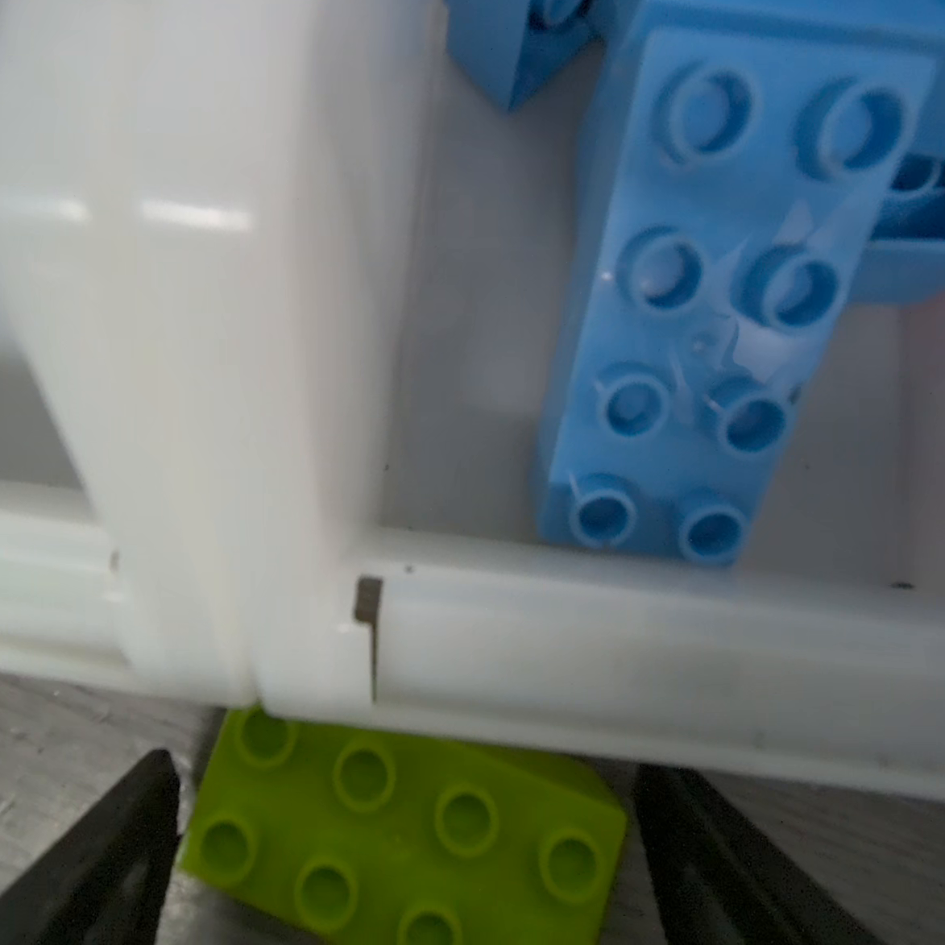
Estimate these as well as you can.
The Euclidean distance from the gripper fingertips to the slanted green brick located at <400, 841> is 0.5 in.
